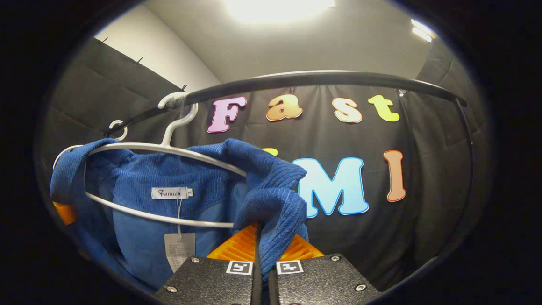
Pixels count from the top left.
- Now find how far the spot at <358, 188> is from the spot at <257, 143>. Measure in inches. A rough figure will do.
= 22
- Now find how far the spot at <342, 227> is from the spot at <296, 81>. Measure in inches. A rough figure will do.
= 26
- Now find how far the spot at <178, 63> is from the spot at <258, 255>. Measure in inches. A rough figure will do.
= 89
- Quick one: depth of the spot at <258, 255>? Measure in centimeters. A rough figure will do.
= 8
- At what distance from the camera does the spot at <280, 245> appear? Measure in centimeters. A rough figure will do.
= 8
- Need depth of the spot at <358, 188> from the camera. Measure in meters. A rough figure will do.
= 0.57
